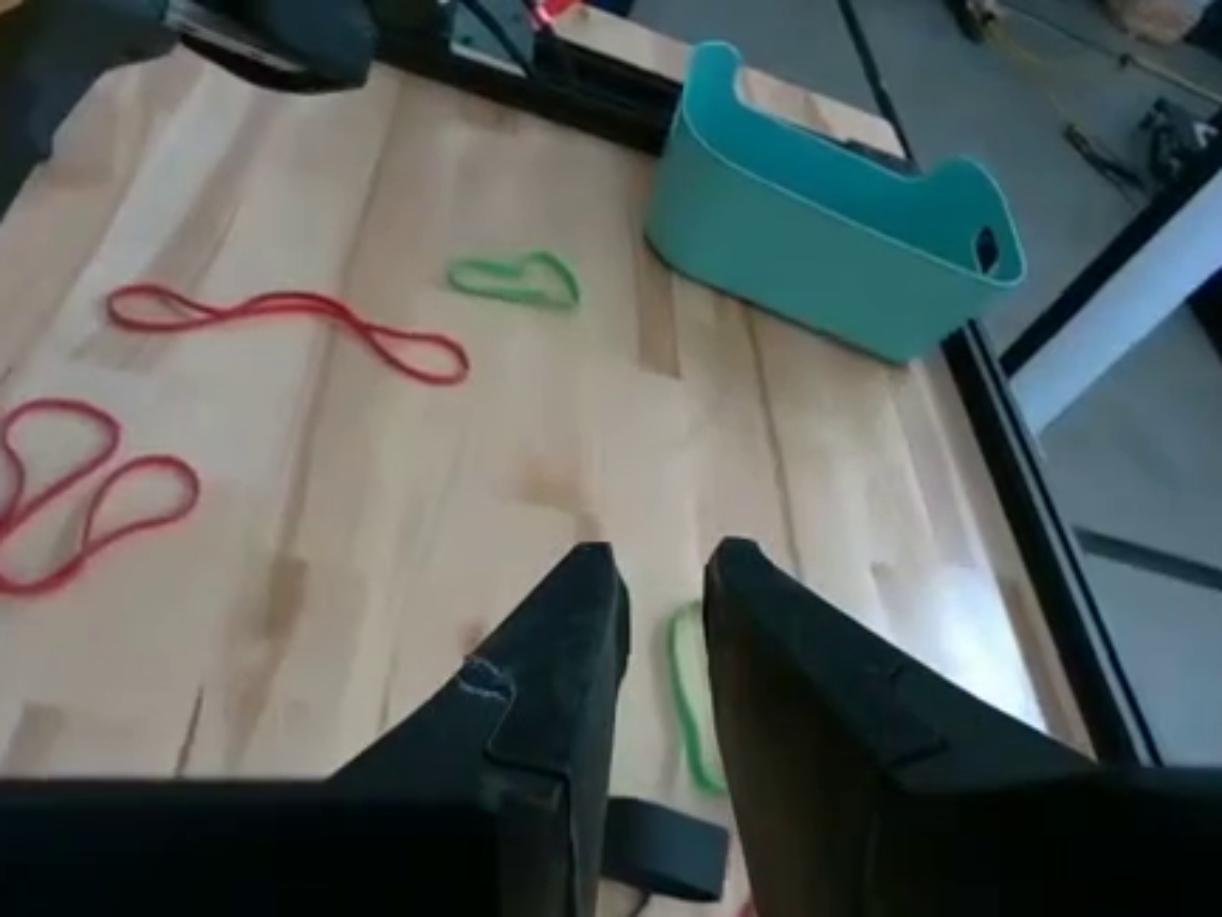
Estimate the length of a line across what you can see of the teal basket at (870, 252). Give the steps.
True size ≈ 18.4 cm
Edges: (671, 143), (994, 297)
Apparent size = √((994 - 671)² + (297 - 143)²) = 358 px
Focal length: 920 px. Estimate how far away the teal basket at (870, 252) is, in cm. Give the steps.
Distance = focal length · true size / apparent size = 920 · 18.4 / 358 = 47.3 cm
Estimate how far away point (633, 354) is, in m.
0.45
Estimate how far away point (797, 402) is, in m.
0.47
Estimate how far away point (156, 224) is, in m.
0.39
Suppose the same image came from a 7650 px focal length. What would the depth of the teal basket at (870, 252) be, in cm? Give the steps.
Distance = focal length · true size / apparent size = 7650 · 18.4 / 358 = 393.2 cm
